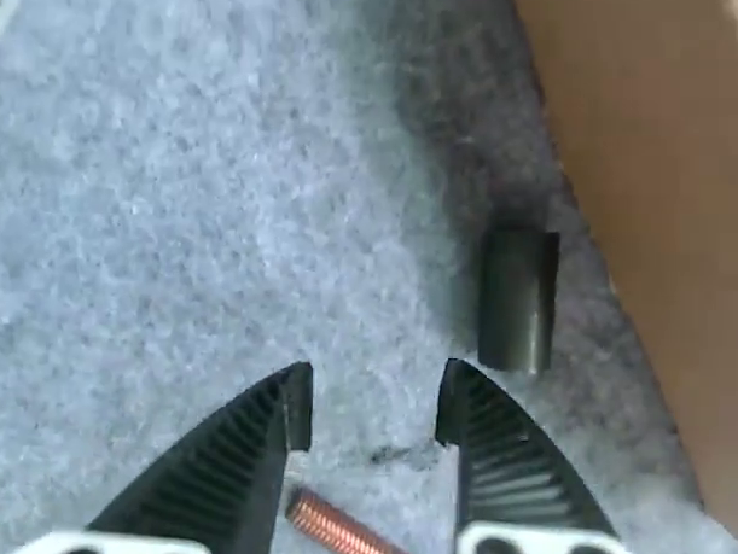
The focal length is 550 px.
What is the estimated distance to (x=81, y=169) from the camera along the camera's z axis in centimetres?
12.3

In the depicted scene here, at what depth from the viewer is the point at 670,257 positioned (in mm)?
116

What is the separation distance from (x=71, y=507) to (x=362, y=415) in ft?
0.24

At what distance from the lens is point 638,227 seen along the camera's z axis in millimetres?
123

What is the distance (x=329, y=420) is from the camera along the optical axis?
5.64 inches

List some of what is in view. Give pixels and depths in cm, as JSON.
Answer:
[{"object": "cardboard box", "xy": [661, 163], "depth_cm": 10.4}, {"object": "sleeve", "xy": [519, 299], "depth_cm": 12.9}]

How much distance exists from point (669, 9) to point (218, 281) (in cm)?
10.5

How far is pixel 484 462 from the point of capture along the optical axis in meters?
0.09

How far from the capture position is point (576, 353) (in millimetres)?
153

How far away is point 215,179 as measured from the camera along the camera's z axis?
12.9 centimetres

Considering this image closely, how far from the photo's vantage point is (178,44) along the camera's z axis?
0.12m

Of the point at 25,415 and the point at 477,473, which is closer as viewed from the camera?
the point at 477,473

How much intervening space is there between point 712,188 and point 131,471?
13.9cm

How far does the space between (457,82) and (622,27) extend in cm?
4.6

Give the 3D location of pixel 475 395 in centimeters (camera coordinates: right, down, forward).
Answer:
(2.1, 2.3, 11.0)

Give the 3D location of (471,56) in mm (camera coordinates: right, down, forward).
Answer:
(26, -55, 137)

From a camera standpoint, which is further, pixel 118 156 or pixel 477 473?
pixel 118 156

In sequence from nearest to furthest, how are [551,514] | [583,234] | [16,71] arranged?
[551,514]
[16,71]
[583,234]
